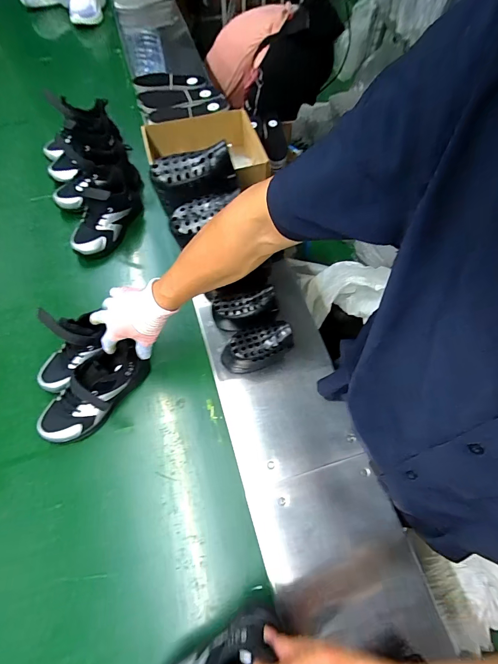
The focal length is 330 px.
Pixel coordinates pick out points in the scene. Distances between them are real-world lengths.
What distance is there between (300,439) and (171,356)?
32.1cm

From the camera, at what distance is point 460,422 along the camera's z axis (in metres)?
0.27

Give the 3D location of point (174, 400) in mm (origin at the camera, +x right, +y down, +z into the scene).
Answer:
(-148, 140, 661)

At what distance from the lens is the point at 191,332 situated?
0.71 meters

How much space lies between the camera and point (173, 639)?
1.614 feet

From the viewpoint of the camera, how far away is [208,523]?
55.4 cm

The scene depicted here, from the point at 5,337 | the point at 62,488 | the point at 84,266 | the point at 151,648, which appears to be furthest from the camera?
the point at 84,266

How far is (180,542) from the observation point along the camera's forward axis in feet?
1.80

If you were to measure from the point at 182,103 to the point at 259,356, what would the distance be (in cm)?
74.4

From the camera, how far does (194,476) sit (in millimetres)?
591

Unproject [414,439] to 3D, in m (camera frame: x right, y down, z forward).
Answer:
(0.175, 0.115, 0.337)

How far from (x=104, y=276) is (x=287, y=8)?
3.794 ft

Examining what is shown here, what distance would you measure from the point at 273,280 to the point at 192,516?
0.48m

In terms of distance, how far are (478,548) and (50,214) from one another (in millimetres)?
1078

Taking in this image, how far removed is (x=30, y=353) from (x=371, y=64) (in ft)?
6.79

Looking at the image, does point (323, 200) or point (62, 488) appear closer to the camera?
point (323, 200)

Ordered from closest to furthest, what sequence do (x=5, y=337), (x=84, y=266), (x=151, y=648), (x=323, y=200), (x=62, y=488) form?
(x=323, y=200), (x=151, y=648), (x=62, y=488), (x=5, y=337), (x=84, y=266)

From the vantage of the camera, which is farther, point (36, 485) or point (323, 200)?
point (36, 485)

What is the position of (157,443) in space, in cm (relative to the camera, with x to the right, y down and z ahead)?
(-17.4, 21.5, 62.3)

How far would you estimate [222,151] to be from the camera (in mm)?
601

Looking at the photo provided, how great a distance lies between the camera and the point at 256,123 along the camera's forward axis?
1.05 metres

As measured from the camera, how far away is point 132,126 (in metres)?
1.09

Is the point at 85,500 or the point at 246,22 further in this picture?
the point at 246,22
